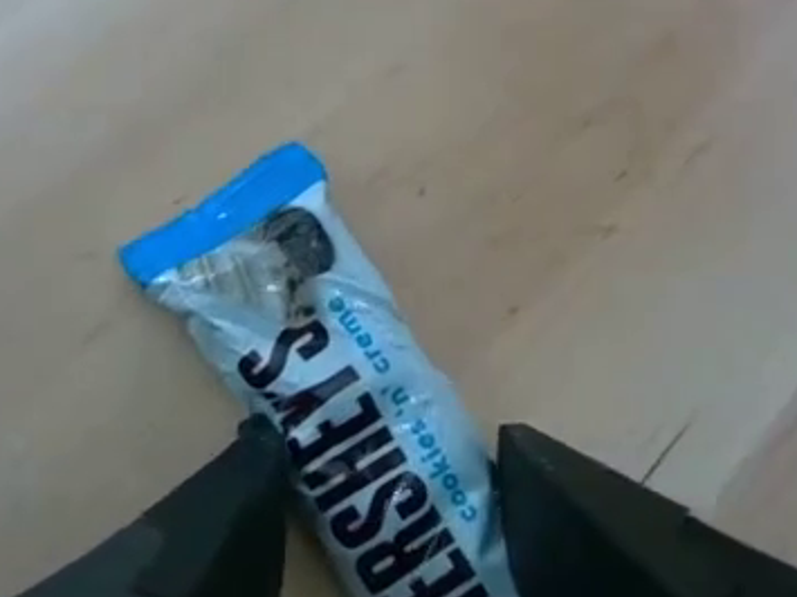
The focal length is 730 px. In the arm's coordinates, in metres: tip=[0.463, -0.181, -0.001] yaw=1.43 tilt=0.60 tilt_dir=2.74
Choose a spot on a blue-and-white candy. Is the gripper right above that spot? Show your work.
Blue-and-white candy: pixel (344, 411)
Where the gripper would land: (394, 454)
Offset right in the image ~ -0.010 m
Offset up in the image ~ 0.005 m
Image right, in the arm's axes = (cos(yaw), sin(yaw)) = (cos(1.43), sin(1.43)) = (0.140, 0.990)
Image up, in the arm's axes = (-sin(yaw), cos(yaw)) = (-0.990, 0.140)
Move = offset right * image right + offset up * image up = -0.010 * (0.140, 0.990) + 0.005 * (-0.990, 0.140) = (-0.006, -0.009) m
Goal = tip + move = (0.463, -0.181) + (-0.006, -0.009) = (0.457, -0.190) m
Length of the move = sqrt((-0.006)**2 + (-0.009)**2) = 0.011 m
Lined up (within 0.02 m)? 0.011 < 0.02, so yes
